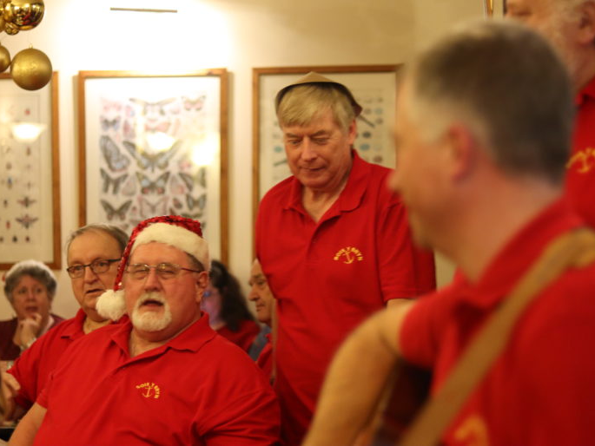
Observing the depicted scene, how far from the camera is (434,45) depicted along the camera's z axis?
928mm

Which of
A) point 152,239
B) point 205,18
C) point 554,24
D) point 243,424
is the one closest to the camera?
point 554,24

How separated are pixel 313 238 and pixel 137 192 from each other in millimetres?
2564

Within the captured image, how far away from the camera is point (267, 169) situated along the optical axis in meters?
4.62

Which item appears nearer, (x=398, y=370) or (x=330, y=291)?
(x=398, y=370)

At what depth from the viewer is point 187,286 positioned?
8.33 feet

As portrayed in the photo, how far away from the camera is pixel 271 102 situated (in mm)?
4625

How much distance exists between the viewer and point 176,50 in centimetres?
467

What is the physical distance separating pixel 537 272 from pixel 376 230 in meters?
1.44

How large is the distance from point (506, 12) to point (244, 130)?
126 inches

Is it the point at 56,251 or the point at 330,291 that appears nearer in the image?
the point at 330,291

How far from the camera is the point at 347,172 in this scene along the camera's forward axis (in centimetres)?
242

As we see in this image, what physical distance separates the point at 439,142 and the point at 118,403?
1.62 metres

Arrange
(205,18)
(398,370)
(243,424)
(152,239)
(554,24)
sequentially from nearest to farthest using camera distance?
(398,370)
(554,24)
(243,424)
(152,239)
(205,18)

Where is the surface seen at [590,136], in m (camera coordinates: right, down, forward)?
(0.54, -0.16, 1.43)

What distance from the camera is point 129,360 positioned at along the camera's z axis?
2346mm

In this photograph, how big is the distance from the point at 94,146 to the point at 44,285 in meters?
0.92

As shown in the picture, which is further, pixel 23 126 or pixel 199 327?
pixel 23 126

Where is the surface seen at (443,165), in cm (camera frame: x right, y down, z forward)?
(17, -7, 90)

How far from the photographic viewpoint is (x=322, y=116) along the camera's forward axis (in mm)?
2359

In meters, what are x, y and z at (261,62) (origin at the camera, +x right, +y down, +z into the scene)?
(-0.21, -0.95, 4.63)

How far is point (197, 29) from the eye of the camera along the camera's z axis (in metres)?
4.66

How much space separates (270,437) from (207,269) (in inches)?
27.1
